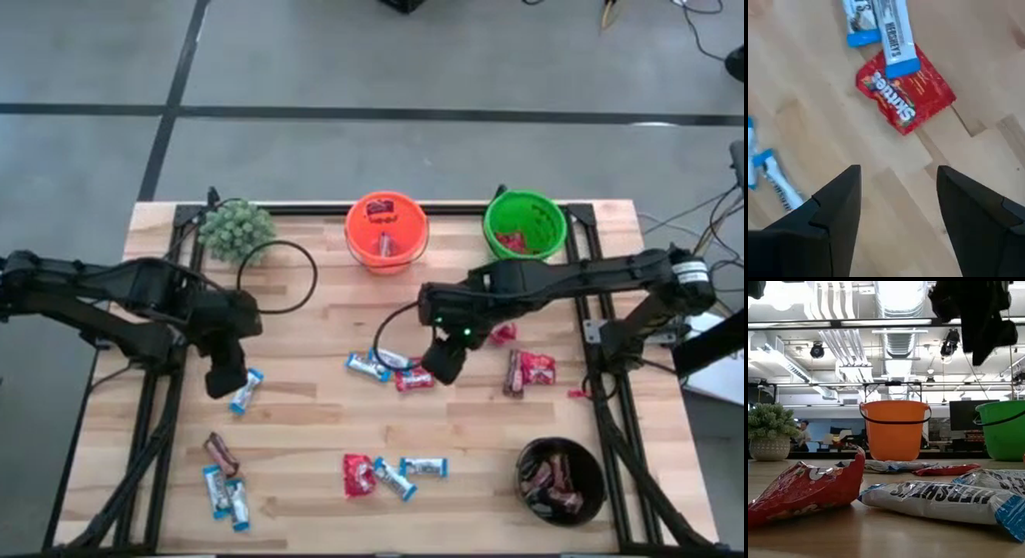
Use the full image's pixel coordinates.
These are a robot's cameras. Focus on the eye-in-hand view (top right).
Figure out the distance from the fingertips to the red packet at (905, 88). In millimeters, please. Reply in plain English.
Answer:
The gap is 151 mm.
